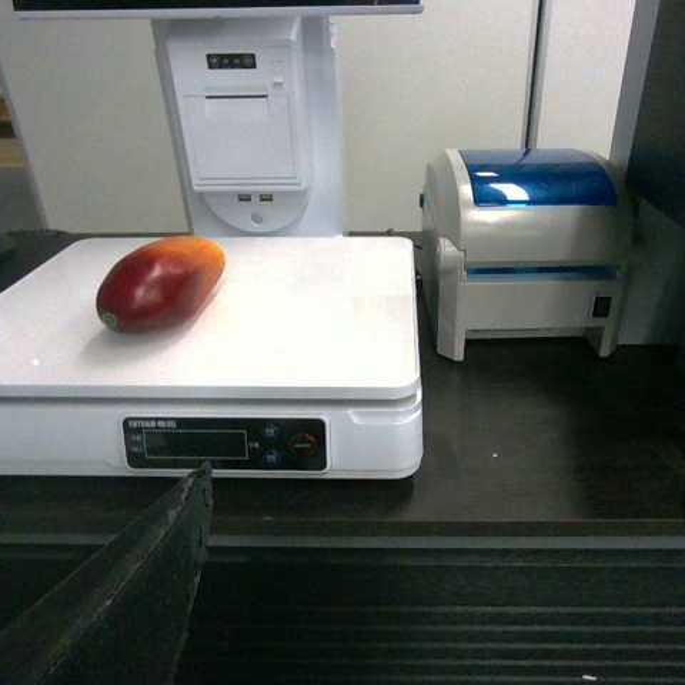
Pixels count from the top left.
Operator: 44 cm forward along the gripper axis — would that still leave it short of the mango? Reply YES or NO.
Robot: NO.
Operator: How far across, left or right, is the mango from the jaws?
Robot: Probably 16.7 cm left.
